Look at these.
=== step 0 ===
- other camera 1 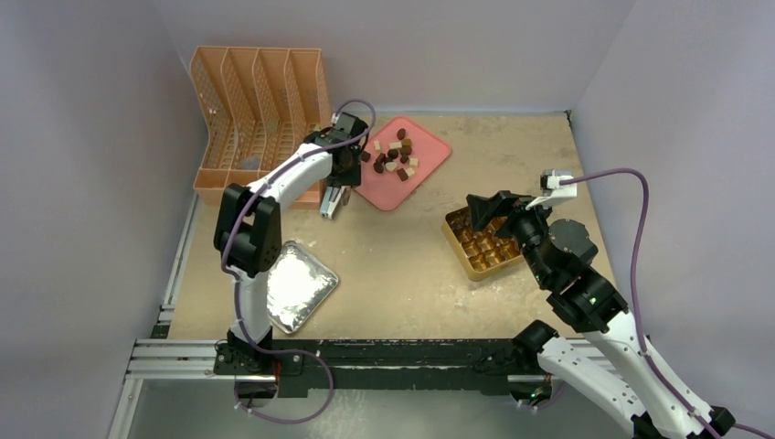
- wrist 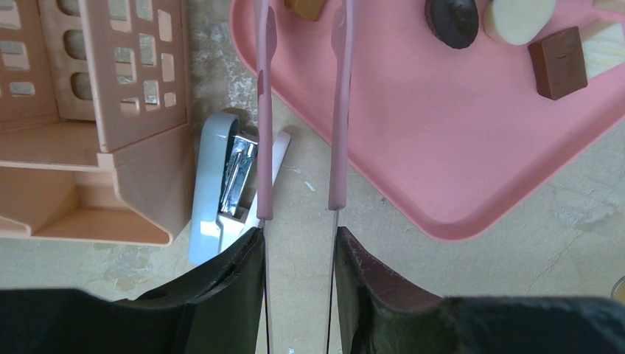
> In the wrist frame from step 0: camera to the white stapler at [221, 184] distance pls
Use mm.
192 mm
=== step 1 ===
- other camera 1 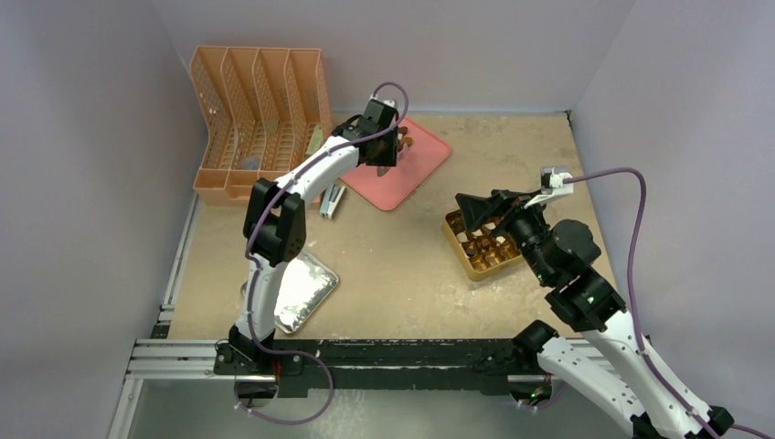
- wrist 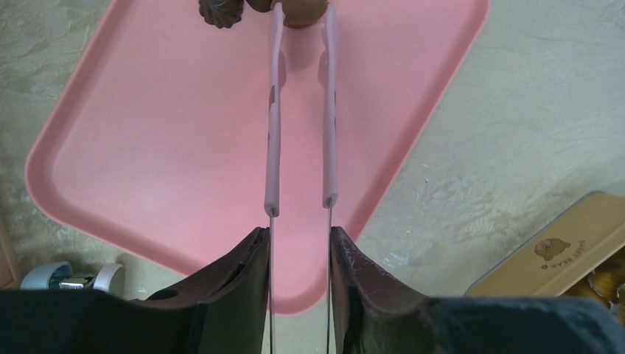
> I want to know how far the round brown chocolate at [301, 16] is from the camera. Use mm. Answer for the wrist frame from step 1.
209 mm
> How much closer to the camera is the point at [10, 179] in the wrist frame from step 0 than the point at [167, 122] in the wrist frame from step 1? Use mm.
49 mm
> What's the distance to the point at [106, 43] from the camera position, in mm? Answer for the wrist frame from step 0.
117 mm
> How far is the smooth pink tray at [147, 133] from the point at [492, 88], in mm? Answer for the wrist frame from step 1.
271 mm
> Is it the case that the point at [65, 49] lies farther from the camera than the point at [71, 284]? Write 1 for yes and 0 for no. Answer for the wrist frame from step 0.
0
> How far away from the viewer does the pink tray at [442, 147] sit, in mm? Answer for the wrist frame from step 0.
212 mm
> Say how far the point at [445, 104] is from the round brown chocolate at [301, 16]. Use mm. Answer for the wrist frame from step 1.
133 mm
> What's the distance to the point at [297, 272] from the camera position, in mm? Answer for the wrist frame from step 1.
251 mm
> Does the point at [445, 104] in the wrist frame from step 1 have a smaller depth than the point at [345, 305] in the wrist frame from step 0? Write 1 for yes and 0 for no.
0
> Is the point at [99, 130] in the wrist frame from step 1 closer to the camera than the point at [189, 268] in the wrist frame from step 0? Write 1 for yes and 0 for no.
1
